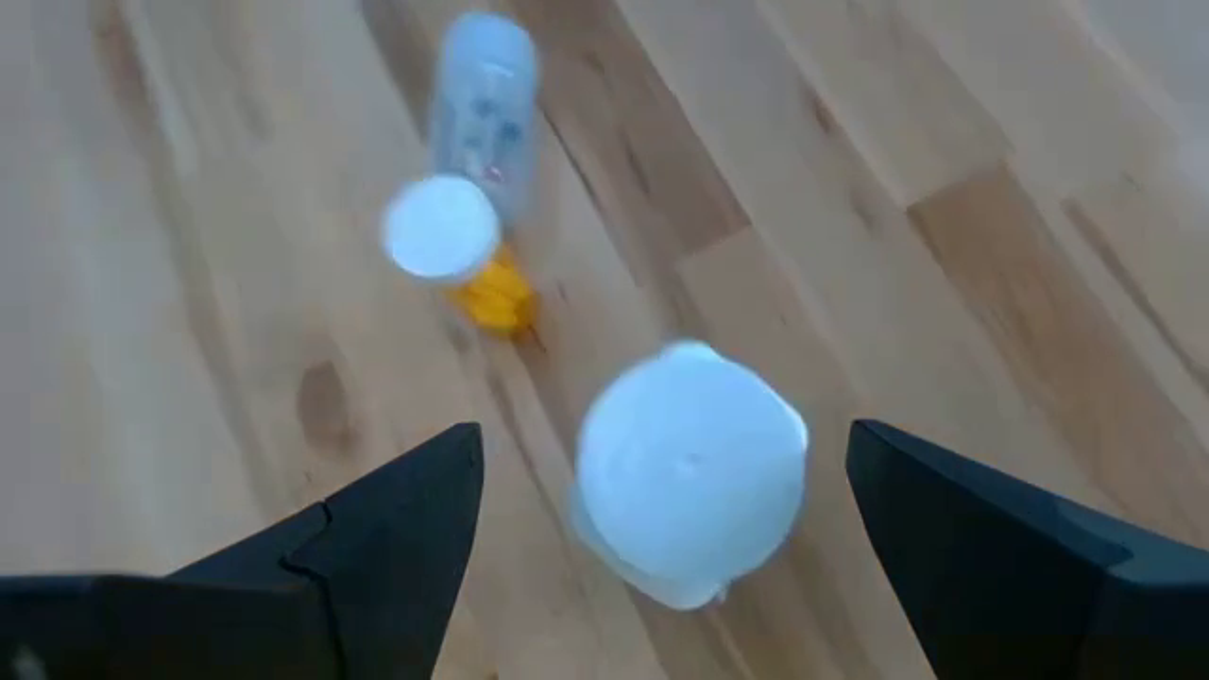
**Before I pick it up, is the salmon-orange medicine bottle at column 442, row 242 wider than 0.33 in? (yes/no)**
Yes

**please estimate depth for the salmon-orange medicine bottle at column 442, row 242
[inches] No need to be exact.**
Around 6 in

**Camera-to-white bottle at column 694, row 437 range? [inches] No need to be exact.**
Around 4 in

